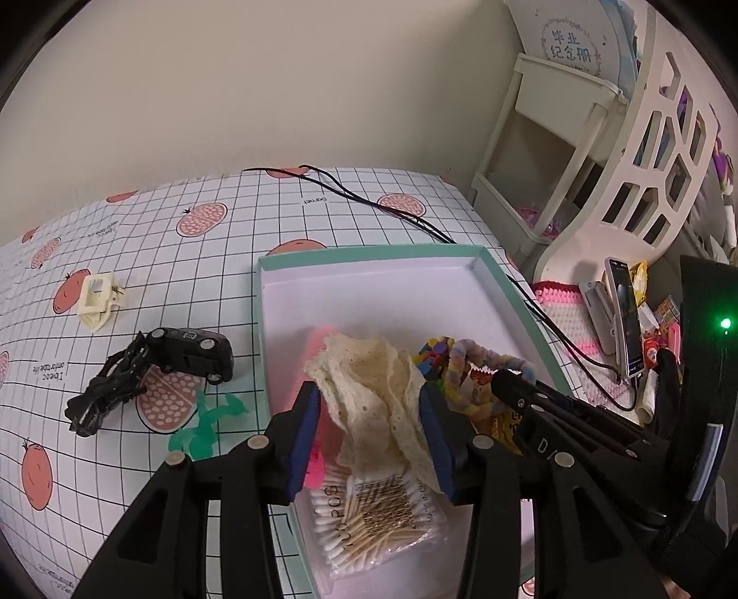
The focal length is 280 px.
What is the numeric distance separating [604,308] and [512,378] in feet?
0.93

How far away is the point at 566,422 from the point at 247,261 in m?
0.27

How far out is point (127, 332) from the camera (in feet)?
0.60

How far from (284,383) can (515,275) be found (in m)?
0.28

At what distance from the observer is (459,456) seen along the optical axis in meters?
0.07

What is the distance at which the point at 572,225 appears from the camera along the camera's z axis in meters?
0.24

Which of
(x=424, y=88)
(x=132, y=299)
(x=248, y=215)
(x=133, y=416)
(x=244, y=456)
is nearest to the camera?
(x=244, y=456)

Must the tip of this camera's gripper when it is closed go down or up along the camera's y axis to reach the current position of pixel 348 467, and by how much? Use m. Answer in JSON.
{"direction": "down", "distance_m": 0.045}

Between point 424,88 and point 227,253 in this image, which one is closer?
point 227,253

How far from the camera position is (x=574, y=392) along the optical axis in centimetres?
22.2

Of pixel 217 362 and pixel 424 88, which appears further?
pixel 424 88

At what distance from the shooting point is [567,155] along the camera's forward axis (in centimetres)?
45.0

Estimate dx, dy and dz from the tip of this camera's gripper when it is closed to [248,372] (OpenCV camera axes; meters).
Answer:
(-0.085, 0.005, 0.058)

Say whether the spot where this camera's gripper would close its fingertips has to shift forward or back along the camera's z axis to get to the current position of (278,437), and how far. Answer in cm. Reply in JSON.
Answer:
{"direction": "back", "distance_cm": 4.8}

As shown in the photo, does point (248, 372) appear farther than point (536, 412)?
Yes

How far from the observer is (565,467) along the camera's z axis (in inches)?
2.37

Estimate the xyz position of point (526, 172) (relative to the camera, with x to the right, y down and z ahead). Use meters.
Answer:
(0.342, -0.313, 0.483)

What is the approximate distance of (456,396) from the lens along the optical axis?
165 mm

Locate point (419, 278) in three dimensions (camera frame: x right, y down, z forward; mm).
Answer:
(50, -37, 267)

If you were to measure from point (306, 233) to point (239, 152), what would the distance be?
0.23 m

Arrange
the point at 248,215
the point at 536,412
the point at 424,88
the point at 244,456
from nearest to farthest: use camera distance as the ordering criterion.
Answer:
the point at 244,456 → the point at 536,412 → the point at 248,215 → the point at 424,88

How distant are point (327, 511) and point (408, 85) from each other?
0.52 metres

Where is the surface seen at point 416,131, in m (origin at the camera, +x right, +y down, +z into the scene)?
(0.083, -0.315, 0.401)

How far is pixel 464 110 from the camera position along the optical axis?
0.37 meters

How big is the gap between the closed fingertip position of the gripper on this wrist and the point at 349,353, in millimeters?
21

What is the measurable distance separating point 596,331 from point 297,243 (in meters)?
0.40

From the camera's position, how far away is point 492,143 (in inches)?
16.31
